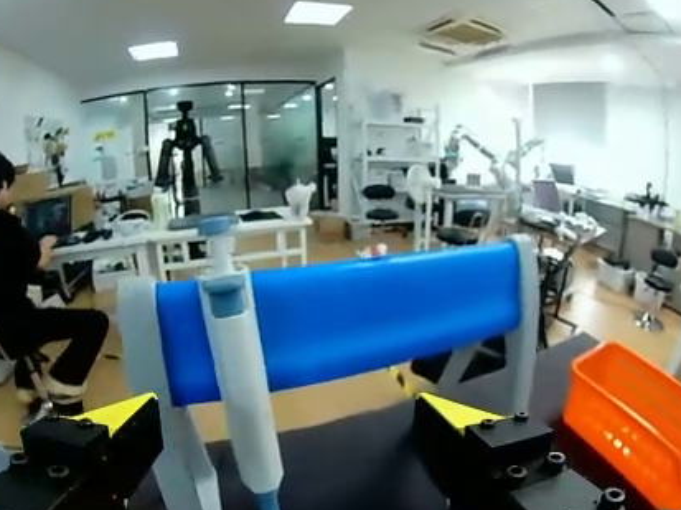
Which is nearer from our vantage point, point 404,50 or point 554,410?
point 554,410

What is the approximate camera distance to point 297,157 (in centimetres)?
570.7

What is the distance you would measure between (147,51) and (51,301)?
3.325 metres

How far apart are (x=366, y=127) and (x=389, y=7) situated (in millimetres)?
1759

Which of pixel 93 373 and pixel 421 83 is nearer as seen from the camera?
pixel 93 373

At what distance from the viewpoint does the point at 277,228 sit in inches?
64.33

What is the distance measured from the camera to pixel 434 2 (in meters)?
2.674

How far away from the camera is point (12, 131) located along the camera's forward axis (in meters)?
2.219

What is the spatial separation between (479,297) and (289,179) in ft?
18.833

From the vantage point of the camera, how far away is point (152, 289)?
159 mm

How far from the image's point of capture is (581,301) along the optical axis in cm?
252.5

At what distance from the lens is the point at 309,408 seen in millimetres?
1491

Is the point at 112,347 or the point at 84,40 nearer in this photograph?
the point at 112,347

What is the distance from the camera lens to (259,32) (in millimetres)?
3566

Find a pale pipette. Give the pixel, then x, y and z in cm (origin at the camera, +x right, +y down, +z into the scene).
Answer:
[238, 405], at (-4.7, 7.1, 15.0)

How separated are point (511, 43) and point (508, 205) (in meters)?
2.532

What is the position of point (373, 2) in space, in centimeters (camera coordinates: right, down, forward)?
(43.3, -248.6, 280.7)

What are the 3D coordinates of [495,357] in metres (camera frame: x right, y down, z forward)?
(0.452, 0.282, 0.906)
